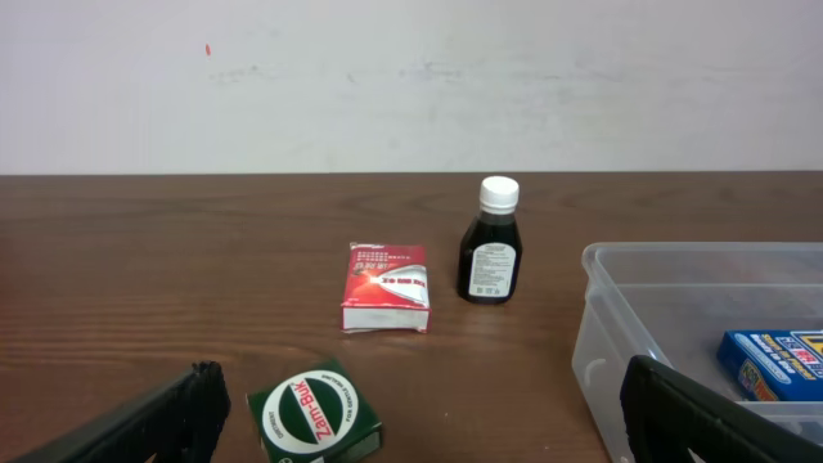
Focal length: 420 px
To grab the white cap at <498, 187>, should the operator jog the gripper to the left or right, as seen in the camera image?
Right
Poking the container at <675, 291> so it moves toward the image's vertical centre line: left or right side?
Right
